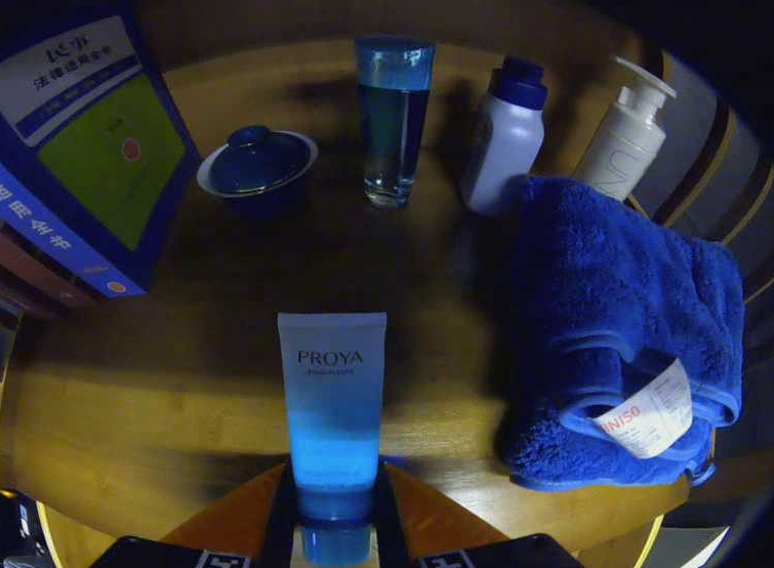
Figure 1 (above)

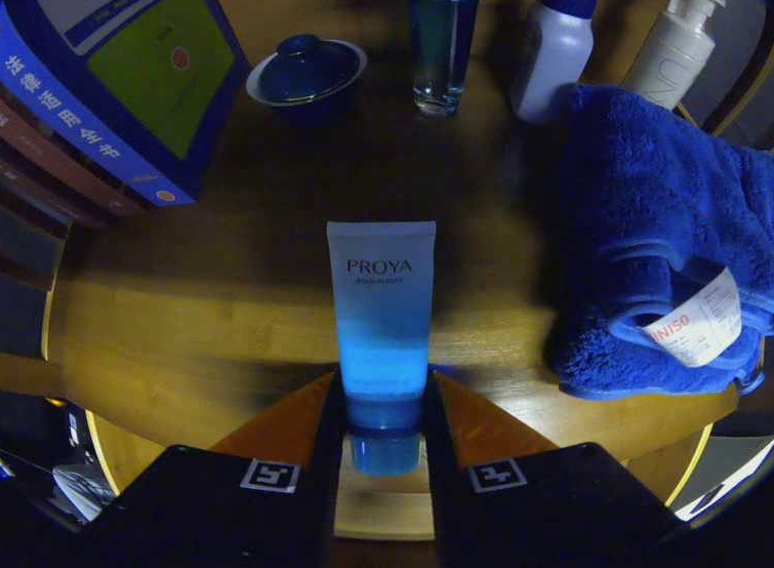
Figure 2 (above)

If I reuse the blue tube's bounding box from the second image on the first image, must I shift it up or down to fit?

Down

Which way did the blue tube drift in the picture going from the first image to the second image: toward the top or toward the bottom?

Toward the top

